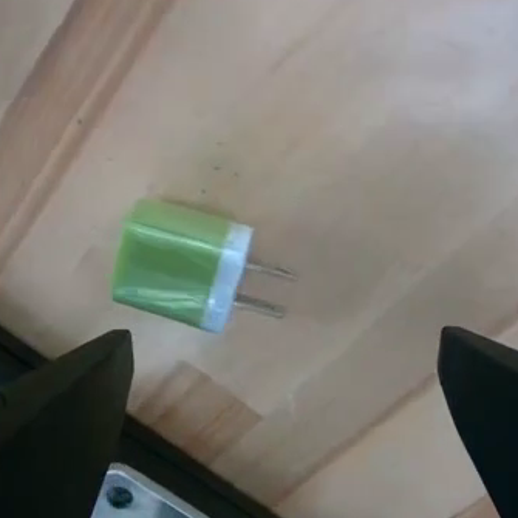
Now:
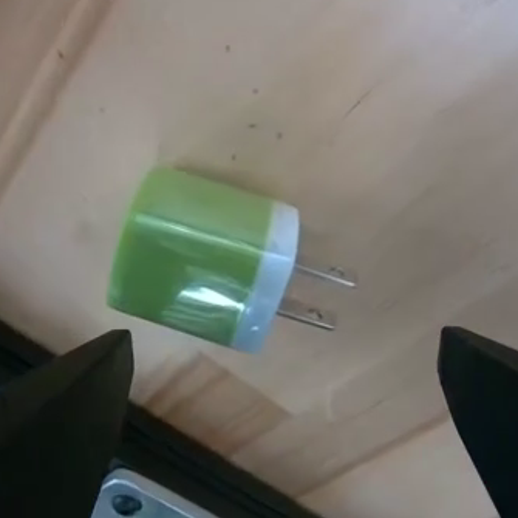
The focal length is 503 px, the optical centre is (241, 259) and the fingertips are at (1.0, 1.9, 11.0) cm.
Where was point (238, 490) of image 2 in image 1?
[221, 495]
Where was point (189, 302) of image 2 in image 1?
[168, 290]
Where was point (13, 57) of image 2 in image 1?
[46, 125]
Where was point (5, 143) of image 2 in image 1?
[35, 187]
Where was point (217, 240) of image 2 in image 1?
[188, 241]
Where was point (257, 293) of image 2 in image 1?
[219, 281]
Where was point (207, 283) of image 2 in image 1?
[182, 274]
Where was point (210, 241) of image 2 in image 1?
[183, 242]
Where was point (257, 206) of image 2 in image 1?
[219, 221]
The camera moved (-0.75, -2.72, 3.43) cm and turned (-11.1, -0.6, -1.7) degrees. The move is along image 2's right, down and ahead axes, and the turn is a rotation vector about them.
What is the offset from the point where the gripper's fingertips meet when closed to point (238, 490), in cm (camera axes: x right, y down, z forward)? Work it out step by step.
In image 1: (221, 495)
Lens distortion: small
Without the rotation = (221, 495) rotated by (11.1, 0.6, 1.7) degrees = (222, 384)
Parallax in y = 384 - 490 = -106 px
Pixels from centre = 384 - 259 = 125 px
Depth = (focal length * move down - pixels from centre * move ahead) / parallax = (503 * (-2.72) - 125 * 3.43) / (-106) = (-1368.16 - 428.75) / (-106) = -1796.91 / (-106) = 17.0 cm
Right of the camera = (x - centre x) * depth / focal length = (238 - 241) * 17.0 / 503 = -0.1 cm
Down from the camera = (y - centre y) * depth / focal length = (490 - 259) * 17.0 / 503 = 7.8 cm
From the fingertips = (right, down, depth) - fingertips = (-0.1, 7.8, 17.0) - (1.0, 1.9, 11.0) = (-1.1, 5.9, 6.0) cm
Would the fingertips close on that exact spot? no
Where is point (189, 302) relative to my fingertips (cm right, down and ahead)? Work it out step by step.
In image 1: (168, 290)
Lens distortion: small
Without the rotation = (168, 290) rotated by (11.1, 0.6, 1.7) degrees = (173, 190)
Parallax in y = 190 - 302 = -112 px
Pixels from centre = 190 - 259 = -69 px
Depth = (focal length * move down - pixels from centre * move ahead) / parallax = (503 * (-2.72) - (-69) * 3.43) / (-112) = (-1368.16 - (-236.67)) / (-112) = -1131.49 / (-112) = 10.1 cm
Right of the camera = (x - centre x) * depth / focal length = (189 - 241) * 10.1 / 503 = -1.0 cm
Down from the camera = (y - centre y) * depth / focal length = (302 - 259) * 10.1 / 503 = 0.9 cm
From the fingertips = (right, down, depth) - fingertips = (-1.0, 0.9, 10.1) - (1.0, 1.9, 11.0) = (-2.0, -1.0, -0.9) cm
Would the fingertips close on that exact spot? maybe
